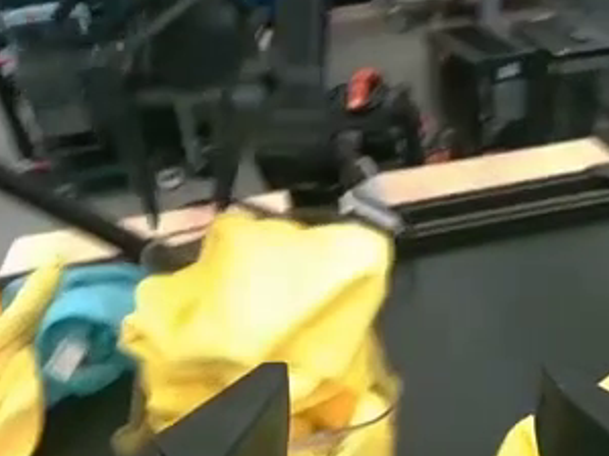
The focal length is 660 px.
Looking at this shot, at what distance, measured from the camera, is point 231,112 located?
1.399 ft

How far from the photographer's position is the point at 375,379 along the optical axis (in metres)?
0.441

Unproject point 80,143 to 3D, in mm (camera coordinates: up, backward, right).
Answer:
(323, -2664, -862)

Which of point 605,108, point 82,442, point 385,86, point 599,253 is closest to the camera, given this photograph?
point 82,442

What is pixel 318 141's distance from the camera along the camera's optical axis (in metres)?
0.587

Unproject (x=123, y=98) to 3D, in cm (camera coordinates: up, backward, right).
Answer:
(7.4, -39.5, -10.3)

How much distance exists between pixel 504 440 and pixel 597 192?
0.366 m

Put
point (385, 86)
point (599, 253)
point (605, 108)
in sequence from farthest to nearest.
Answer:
1. point (605, 108)
2. point (385, 86)
3. point (599, 253)

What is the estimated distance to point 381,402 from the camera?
0.417 metres

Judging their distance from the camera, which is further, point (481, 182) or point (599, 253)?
point (481, 182)

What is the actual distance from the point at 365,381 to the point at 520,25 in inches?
94.39

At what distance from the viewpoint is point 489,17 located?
10.868 feet

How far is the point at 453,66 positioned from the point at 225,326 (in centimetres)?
211.3

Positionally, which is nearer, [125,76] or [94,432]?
[125,76]

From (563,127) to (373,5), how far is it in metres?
2.249

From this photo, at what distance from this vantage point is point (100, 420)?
0.537 metres

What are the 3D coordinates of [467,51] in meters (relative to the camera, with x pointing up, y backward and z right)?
(0.616, -2.321, 0.576)

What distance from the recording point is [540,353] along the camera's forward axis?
531 millimetres

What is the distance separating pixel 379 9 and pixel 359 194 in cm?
386.8

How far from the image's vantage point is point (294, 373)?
408 millimetres

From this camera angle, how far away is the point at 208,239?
0.471m

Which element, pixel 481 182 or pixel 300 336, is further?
pixel 481 182

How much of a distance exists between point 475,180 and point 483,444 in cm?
40.1
